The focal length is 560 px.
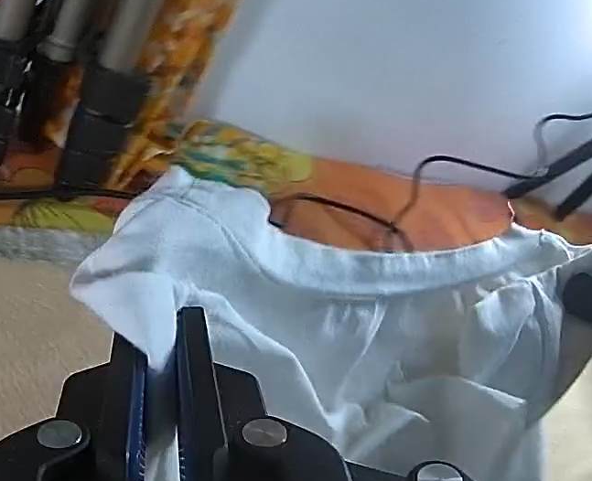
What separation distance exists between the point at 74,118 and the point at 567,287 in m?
0.221

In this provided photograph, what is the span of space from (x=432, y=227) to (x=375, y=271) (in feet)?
0.653

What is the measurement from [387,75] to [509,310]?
17.1cm

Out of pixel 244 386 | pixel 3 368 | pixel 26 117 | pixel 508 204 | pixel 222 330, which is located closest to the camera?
pixel 244 386

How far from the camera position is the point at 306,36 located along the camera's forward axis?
0.923 feet

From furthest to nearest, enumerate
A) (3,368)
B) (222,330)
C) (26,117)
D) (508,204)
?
(508,204)
(26,117)
(3,368)
(222,330)

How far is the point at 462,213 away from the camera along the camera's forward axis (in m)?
0.415

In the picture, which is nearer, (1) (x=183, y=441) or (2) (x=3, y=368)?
(1) (x=183, y=441)

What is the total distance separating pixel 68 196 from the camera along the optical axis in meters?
0.225

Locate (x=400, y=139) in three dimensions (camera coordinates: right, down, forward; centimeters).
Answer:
(7.2, -6.6, 37.4)

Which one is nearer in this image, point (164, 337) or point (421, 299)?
point (164, 337)

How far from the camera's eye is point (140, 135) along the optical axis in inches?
8.84

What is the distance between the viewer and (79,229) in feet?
0.723

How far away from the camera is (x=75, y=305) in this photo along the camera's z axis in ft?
0.635

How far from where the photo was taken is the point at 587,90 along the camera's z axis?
0.408 meters

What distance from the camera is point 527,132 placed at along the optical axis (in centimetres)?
42.3

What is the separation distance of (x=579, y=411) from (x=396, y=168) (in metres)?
0.215

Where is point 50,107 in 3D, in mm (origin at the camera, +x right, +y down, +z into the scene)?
(-103, -56, 216)

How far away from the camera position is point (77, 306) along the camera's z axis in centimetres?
19.4

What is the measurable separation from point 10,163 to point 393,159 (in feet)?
0.843

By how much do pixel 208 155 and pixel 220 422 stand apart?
0.204m

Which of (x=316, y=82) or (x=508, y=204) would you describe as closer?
(x=316, y=82)

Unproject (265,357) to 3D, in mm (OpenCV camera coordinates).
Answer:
(-7, 28, 132)
